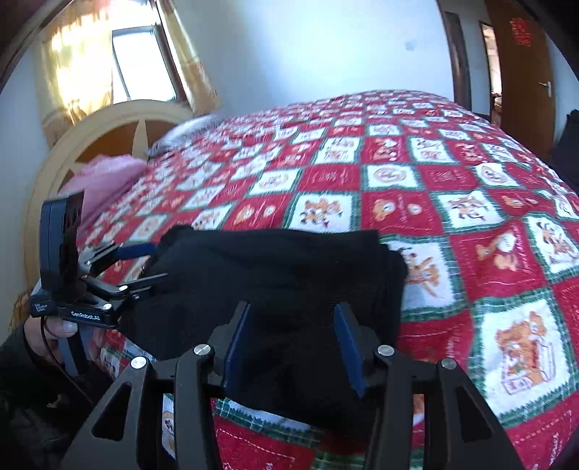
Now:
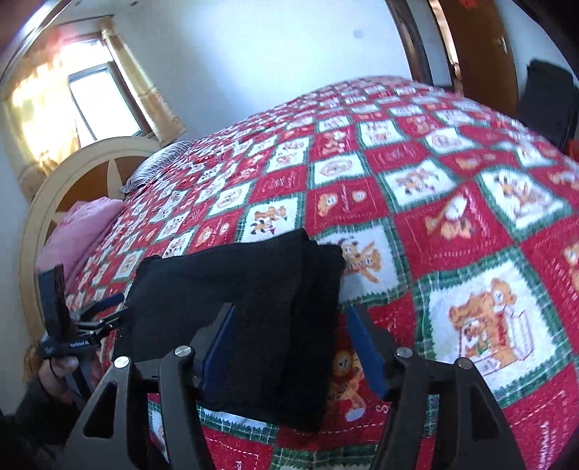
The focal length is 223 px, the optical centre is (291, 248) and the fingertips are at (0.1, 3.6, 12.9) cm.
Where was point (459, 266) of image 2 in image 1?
[506, 295]
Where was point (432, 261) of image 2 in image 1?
[485, 286]
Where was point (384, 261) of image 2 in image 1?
[441, 278]
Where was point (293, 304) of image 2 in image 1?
[373, 305]
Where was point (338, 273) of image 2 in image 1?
[402, 281]
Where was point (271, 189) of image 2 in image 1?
[322, 181]
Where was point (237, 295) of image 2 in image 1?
[290, 286]
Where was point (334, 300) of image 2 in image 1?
[399, 307]
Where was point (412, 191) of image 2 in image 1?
[464, 216]
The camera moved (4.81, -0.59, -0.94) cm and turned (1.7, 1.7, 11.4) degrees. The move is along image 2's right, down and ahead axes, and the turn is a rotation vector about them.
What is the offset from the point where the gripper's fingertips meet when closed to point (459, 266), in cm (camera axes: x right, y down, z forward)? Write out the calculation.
In image 1: (506, 295)
Lens distortion: too large to triangulate
Depth ≈ 11.5 cm
Right of the camera ≈ 11.0 cm
Down from the camera ≈ 1.2 cm
From the fingertips = (right, down, depth) − fingertips = (11.0, 1.2, 11.5) − (0.1, 3.6, 12.9) = (10.9, -2.4, -1.4) cm
If I closed now, would that point be between the fingertips? no
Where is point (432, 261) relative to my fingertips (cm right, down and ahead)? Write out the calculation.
In image 1: (485, 286)
Lens distortion: too large to triangulate
Depth ≈ 12.5 cm
Right of the camera ≈ 9.3 cm
Down from the camera ≈ 0.8 cm
From the fingertips = (right, down, depth) − fingertips = (9.3, 0.8, 12.5) − (0.1, 3.6, 12.9) = (9.2, -2.8, -0.4) cm
If I closed now, would that point be between the fingertips? no
